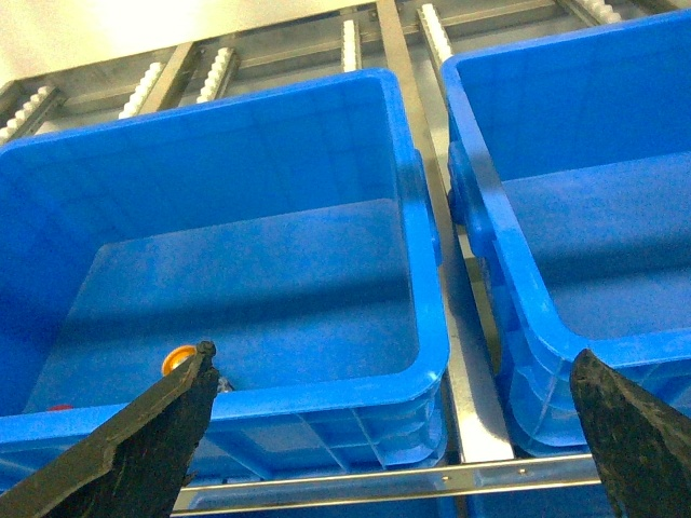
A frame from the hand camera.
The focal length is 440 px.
**Question:** Distance from the end of the fingers to the blue bin at (325, 405), please. In centimetres, please. A rough figure will do.
**Answer:** 12

